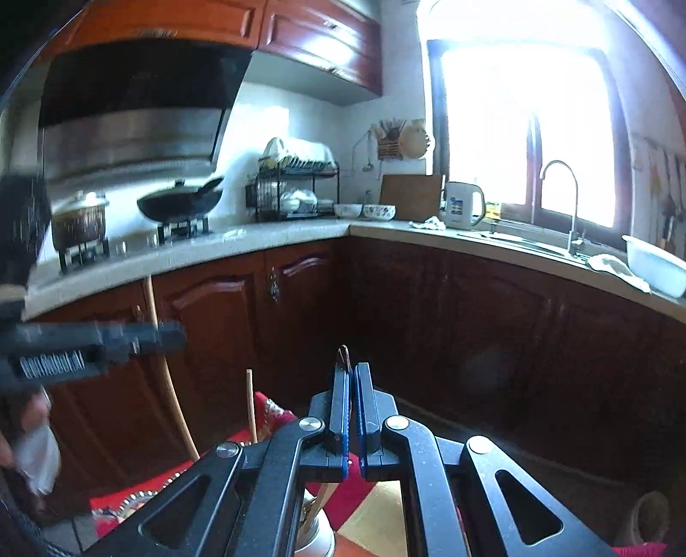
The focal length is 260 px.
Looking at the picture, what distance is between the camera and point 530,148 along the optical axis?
3.014 ft

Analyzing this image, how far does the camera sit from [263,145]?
46.69 inches

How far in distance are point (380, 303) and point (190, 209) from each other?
79.3cm

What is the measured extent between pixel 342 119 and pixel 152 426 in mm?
1993

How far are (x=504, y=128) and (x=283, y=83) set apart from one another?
124.7 cm

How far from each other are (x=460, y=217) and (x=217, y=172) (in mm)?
1174

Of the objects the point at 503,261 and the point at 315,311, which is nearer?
the point at 503,261

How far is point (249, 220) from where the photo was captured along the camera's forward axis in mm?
1282

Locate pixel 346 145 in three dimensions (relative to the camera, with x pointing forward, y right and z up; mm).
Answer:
(1563, 10, 1073)

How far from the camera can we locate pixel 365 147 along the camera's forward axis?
148.3cm

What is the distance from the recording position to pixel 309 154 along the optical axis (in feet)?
3.93

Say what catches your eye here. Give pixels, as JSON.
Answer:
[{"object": "thin spoon handle", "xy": [344, 354]}]

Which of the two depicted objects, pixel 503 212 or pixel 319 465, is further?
pixel 503 212

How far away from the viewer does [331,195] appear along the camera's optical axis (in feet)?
4.79

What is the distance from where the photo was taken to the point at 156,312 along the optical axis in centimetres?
57.6

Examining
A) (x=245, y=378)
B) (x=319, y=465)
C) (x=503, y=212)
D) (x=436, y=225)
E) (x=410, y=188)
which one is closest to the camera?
(x=319, y=465)

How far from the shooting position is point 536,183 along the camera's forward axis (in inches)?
37.75

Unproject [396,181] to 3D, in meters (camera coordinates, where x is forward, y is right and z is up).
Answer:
(1.416, 0.300, 0.719)
